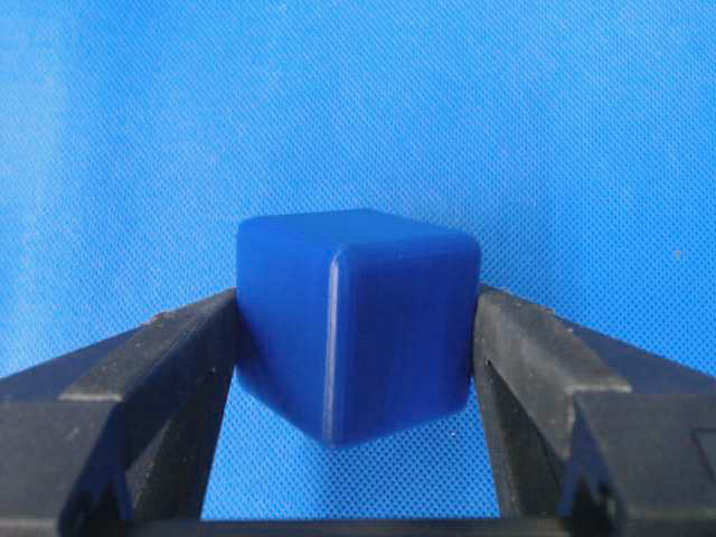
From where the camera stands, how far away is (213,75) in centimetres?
20.0

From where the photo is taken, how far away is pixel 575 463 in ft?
0.298

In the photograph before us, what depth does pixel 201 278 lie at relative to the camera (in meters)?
0.189

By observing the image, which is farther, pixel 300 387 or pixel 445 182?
pixel 445 182

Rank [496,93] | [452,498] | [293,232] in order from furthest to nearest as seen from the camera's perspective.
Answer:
[496,93]
[452,498]
[293,232]

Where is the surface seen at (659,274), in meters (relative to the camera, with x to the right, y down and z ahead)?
(0.077, -0.001, 0.183)

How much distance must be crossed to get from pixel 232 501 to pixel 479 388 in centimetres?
7.5

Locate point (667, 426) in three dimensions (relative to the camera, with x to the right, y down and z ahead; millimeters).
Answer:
(35, 17, 81)

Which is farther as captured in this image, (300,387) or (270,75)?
(270,75)

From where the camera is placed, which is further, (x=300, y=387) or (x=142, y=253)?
(x=142, y=253)

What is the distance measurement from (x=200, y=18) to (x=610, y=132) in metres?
0.116

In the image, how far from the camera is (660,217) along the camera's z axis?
18.6 cm

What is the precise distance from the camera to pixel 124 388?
96 mm

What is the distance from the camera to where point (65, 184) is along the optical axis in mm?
196

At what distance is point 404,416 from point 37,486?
0.247 ft

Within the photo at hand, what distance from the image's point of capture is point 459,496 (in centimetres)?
17.4

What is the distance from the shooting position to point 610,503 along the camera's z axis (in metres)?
0.080

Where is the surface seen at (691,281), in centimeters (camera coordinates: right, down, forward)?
(8.5, 0.1, 18.2)

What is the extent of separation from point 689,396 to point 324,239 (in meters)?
0.064

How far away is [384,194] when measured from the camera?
0.191 m

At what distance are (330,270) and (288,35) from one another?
0.103 metres

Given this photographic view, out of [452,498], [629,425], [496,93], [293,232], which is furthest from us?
[496,93]

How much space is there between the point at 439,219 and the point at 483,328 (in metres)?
0.062
